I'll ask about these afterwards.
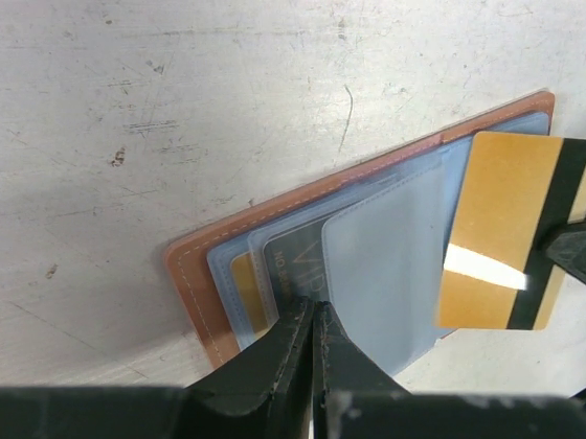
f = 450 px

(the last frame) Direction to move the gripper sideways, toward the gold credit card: right.
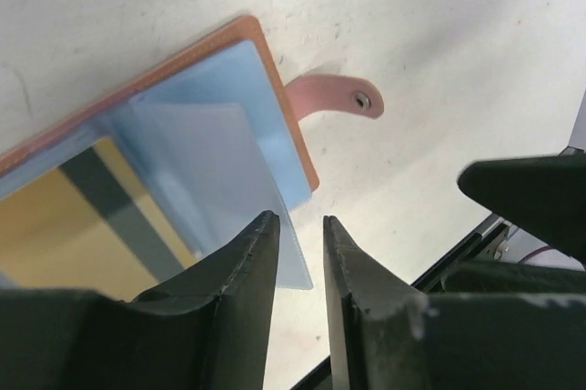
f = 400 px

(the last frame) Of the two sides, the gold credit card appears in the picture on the left.
